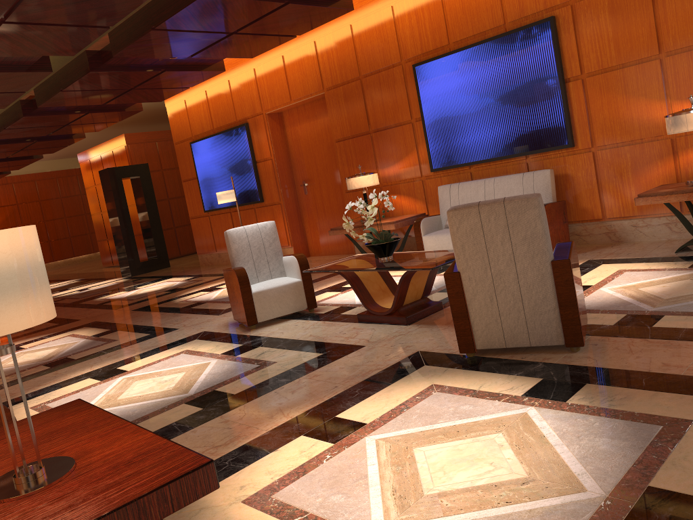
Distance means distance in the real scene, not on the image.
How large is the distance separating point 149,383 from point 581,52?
5471mm

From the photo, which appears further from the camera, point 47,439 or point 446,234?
point 446,234

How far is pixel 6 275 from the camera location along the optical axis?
1616 mm

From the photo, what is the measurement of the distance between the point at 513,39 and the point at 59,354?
6.11 m

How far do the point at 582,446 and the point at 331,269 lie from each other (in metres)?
3.12

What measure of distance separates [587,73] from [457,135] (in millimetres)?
1770

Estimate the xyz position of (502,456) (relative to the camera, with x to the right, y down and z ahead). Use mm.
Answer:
(642, 905, 2469)

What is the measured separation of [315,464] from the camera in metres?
2.71

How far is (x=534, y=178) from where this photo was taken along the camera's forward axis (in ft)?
22.5

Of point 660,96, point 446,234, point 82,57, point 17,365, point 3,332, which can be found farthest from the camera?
point 82,57

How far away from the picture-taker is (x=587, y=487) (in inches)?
84.0

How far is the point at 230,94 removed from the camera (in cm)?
1102

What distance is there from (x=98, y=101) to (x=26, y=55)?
10.8 ft

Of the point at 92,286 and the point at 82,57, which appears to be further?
the point at 92,286

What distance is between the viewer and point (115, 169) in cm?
1347

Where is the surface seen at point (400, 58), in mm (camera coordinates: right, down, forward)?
(745, -2426, 8202)

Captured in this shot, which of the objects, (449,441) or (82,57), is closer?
(449,441)

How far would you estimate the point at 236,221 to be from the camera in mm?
11685

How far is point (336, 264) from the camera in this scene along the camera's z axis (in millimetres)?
5540

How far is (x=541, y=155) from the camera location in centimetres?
704

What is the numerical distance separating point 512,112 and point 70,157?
21253 millimetres

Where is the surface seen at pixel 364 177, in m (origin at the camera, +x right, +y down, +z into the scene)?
(0.24, -0.79, 8.11)

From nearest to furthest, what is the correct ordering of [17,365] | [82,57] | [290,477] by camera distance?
[17,365]
[290,477]
[82,57]
